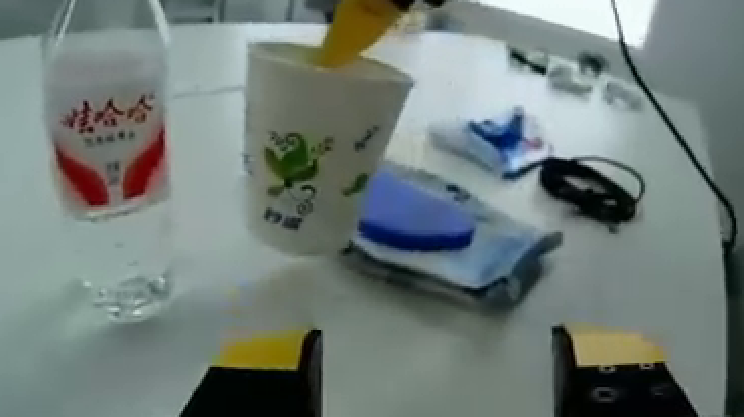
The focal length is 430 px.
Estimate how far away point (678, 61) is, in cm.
205.0
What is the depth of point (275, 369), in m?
0.081
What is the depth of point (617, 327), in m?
0.217
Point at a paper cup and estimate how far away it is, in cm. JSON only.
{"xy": [321, 125], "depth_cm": 16.0}
